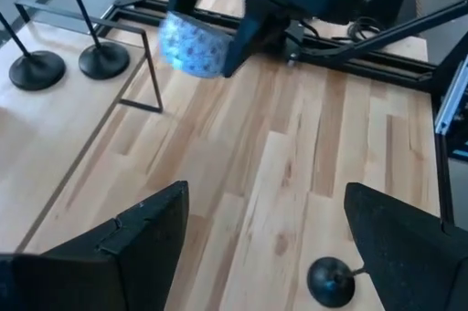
wrist view, how much up or down to line the jaws with the blue patterned candle jar?
[A] up: 5cm
[B] down: 5cm
Answer: A
Are my finger tips less than 20cm off from the corner candlestick holder at (37,69)?
[A] No
[B] Yes
Answer: A
what's the side-to-side gap from the fingers to the blue patterned candle jar
[A] right: 5cm
[B] left: 5cm
Answer: B
how far forward must the claw go to be level with the blue patterned candle jar
[A] 14cm
[B] 25cm
[C] 45cm
[D] 8cm
Answer: A
